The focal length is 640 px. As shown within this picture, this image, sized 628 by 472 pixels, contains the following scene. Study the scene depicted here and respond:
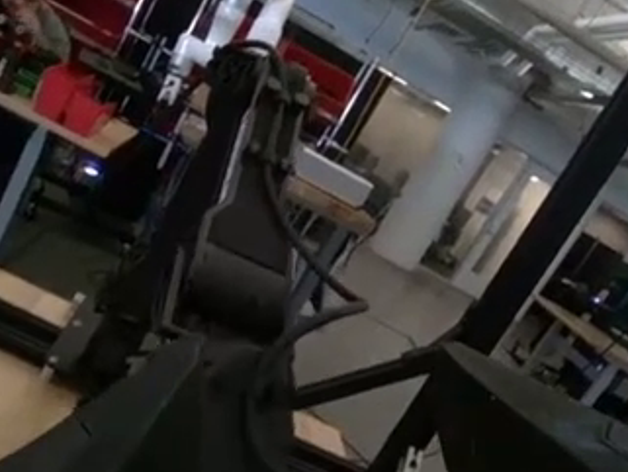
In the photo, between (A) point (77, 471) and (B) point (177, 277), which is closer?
(A) point (77, 471)

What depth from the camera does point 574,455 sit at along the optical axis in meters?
0.07

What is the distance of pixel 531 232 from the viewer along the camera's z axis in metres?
0.70

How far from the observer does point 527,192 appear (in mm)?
4986

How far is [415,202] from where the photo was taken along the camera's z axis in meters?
4.95

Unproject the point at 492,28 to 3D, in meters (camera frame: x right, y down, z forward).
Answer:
(1.236, -1.447, 4.582)

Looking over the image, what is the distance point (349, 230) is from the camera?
2285mm

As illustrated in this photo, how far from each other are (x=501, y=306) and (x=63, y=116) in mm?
1890

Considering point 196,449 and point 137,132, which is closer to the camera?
point 196,449

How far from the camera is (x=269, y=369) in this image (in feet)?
0.99

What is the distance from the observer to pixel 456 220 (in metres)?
5.01

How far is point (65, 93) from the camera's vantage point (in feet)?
7.18

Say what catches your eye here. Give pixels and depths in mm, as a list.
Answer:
- black shelf leg (576, 185): 679 mm

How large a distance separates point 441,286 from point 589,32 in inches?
82.40

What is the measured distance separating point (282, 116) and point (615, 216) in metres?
5.06

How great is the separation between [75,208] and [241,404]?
3.40 meters

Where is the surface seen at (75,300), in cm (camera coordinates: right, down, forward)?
(-32.8, 8.9, 84.4)

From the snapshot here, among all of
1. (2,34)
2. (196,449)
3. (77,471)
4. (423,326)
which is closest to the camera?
(77,471)
